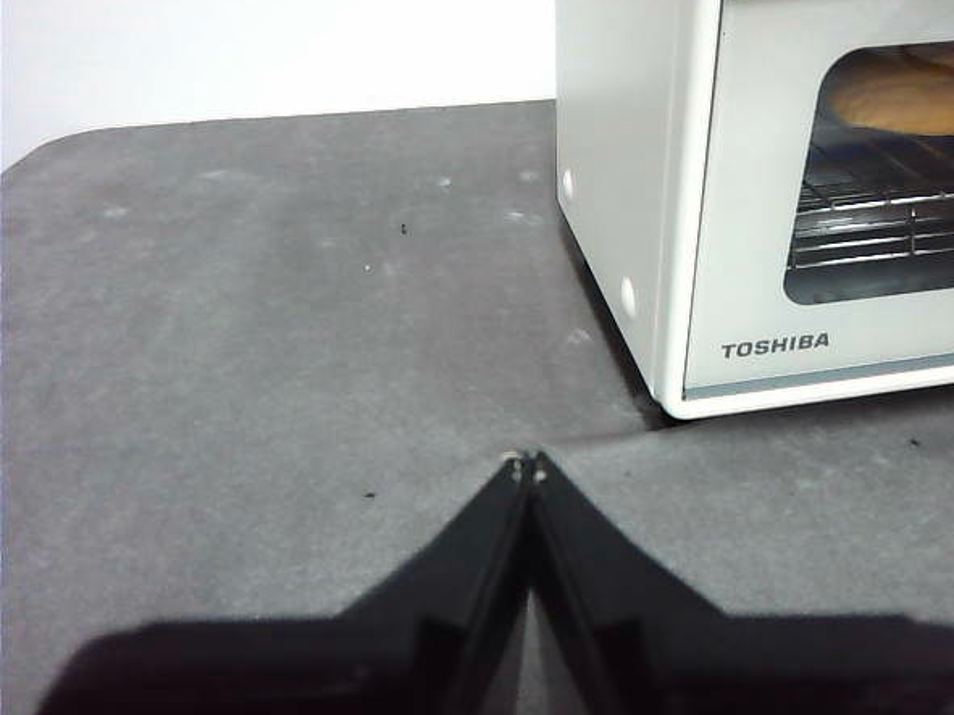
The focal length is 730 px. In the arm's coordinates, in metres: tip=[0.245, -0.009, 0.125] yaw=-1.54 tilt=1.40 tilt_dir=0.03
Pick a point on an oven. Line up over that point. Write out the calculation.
Oven: pixel (777, 183)
Going straight down, the gripper lands: below the image
Offset right in the image ≈ 0.076 m
Offset up in the image ≈ 0.124 m
Image right, in the arm's axes = (cos(yaw), sin(yaw)) = (cos(-1.54), sin(-1.54)) = (0.031, -1.000)
Image up, in the arm's axes = (-sin(yaw), cos(yaw)) = (1.000, 0.031)
Move = offset right × image right + offset up × image up = 0.076 × (0.031, -1.000) + 0.124 × (1.000, 0.031) = (0.126, -0.072) m
Goal = tip + move = (0.245, -0.009) + (0.126, -0.072) = (0.371, -0.081) m
Length of the move = √(0.126² + (-0.072)²) = 0.145 m
Lined up before moving (within 0.02 m)? 0.145 ≥ 0.02, so no
